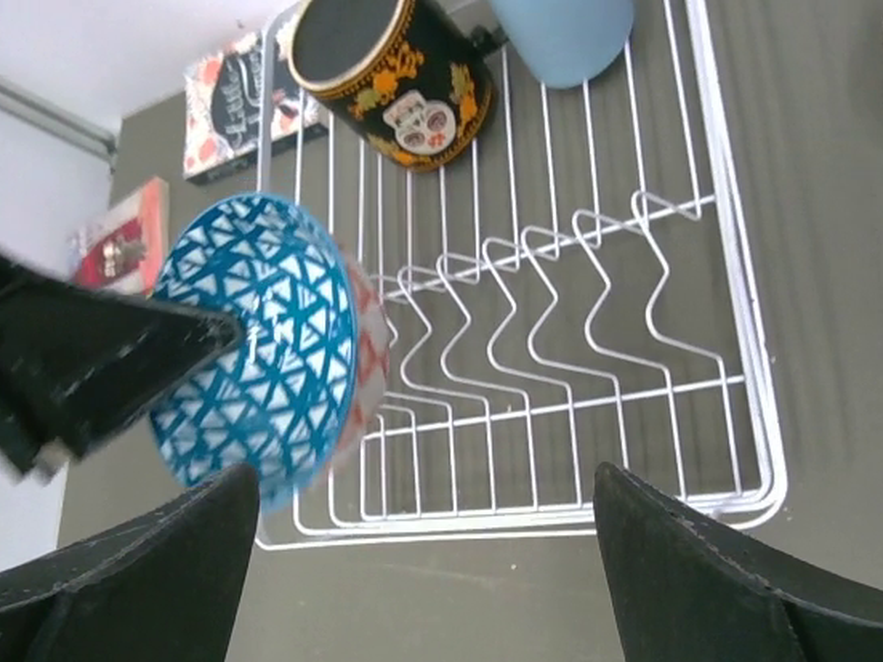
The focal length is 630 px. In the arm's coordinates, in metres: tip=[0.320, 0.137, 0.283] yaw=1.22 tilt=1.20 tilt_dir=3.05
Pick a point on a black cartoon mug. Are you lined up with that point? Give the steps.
Black cartoon mug: pixel (393, 64)
Spot straight below the gripper: (675, 522)
Gap right in the picture ≈ -0.119 m
Gap up in the picture ≈ 0.279 m
Picture right, in the arm's axes = (cos(yaw), sin(yaw)) = (cos(1.22), sin(1.22)) = (0.344, 0.939)
Picture up, in the arm's axes = (-sin(yaw), cos(yaw)) = (-0.939, 0.344)
Move = gap right * picture right + gap up * picture up = -0.119 * (0.344, 0.939) + 0.279 * (-0.939, 0.344) = (-0.303, -0.016) m
New position = tip + move = (0.320, 0.137) + (-0.303, -0.016) = (0.017, 0.121) m
Length of the move = sqrt((-0.303)^2 + (-0.016)^2) = 0.303 m
Lined up (within 0.02 m)? 0.303 >= 0.02, so no
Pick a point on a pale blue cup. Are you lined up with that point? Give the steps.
Pale blue cup: pixel (561, 31)
Spot straight below the gripper: (675, 522)
Gap right in the picture ≈ -0.025 m
Gap up in the picture ≈ 0.298 m
Picture right, in the arm's axes = (cos(yaw), sin(yaw)) = (cos(1.22), sin(1.22)) = (0.344, 0.939)
Picture up, in the arm's axes = (-sin(yaw), cos(yaw)) = (-0.939, 0.344)
Move = gap right * picture right + gap up * picture up = -0.025 * (0.344, 0.939) + 0.298 * (-0.939, 0.344) = (-0.288, 0.079) m
New position = tip + move = (0.320, 0.137) + (-0.288, 0.079) = (0.032, 0.216) m
Length of the move = sqrt((-0.288)^2 + 0.079^2) = 0.299 m
Lined up (within 0.02 m)? 0.299 >= 0.02, so no
